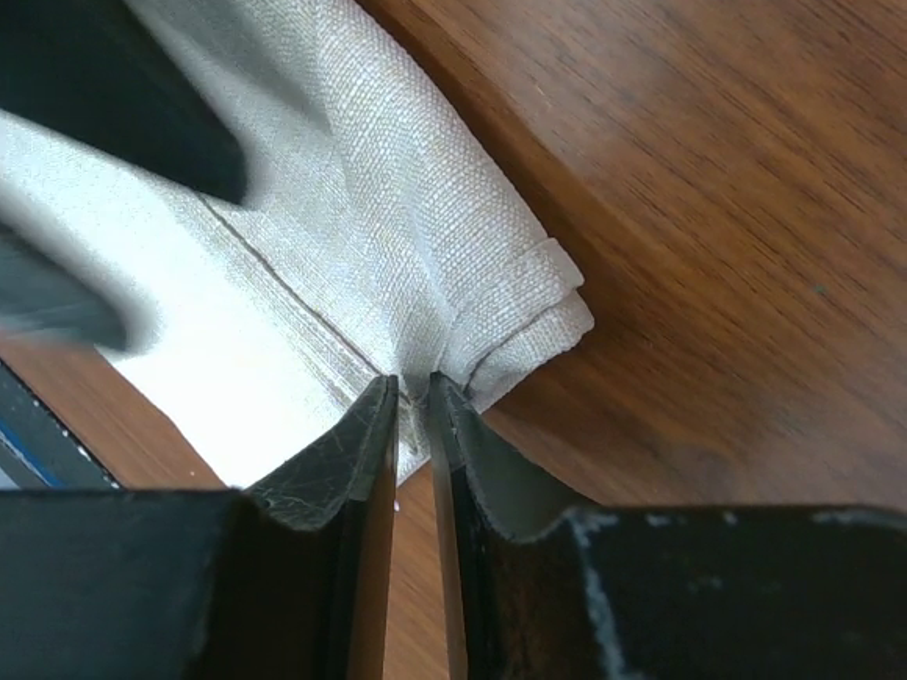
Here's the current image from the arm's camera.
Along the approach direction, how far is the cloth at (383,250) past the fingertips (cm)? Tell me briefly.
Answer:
Around 1.7 cm to go.
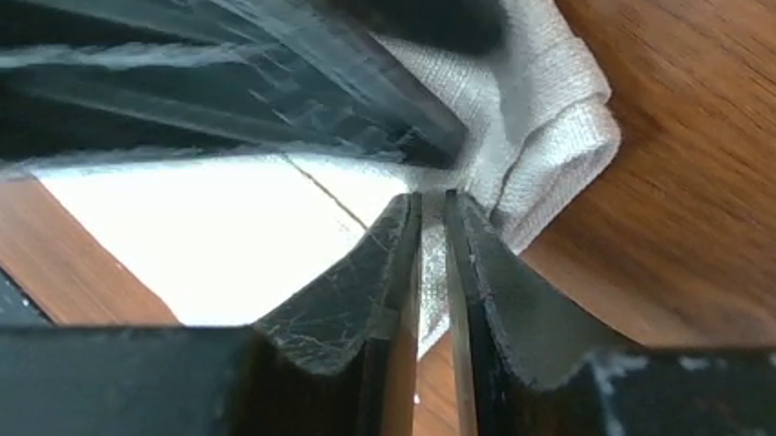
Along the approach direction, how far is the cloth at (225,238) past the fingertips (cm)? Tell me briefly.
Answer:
Around 2.1 cm to go.
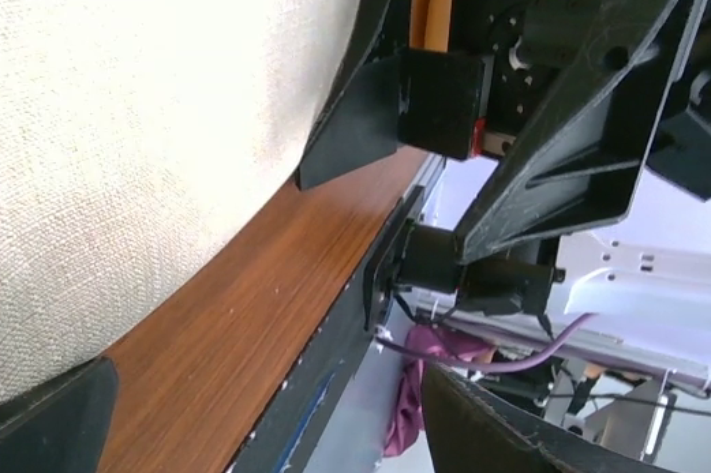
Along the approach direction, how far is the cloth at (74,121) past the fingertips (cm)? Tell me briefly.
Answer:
Around 2.6 cm to go.
